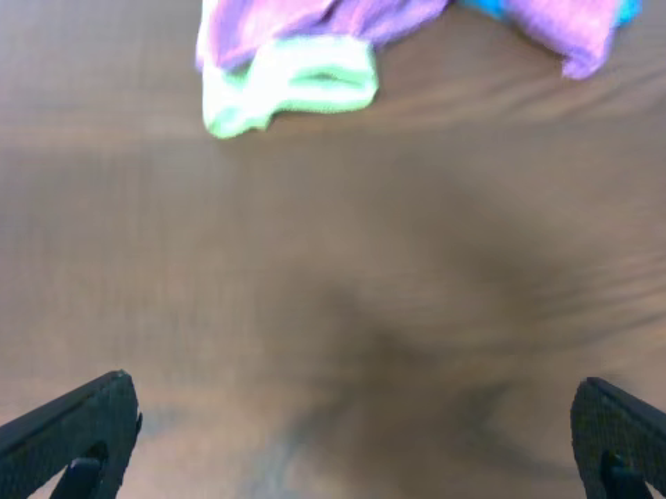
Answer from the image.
Pick the farther one: the spot at column 211, row 300 or the spot at column 536, row 426.
A) the spot at column 536, row 426
B) the spot at column 211, row 300
B) the spot at column 211, row 300
Report the depth value at the spot at column 50, row 383.
A) 6.5 inches
B) 9.1 inches
B) 9.1 inches
Is the spot at column 595, row 320 more than 20 inches from where the picture was taken?
A) Yes
B) No
B) No
In terms of distance from the camera, does the spot at column 597, row 297 exceed the spot at column 443, row 441?
A) Yes
B) No
A) Yes
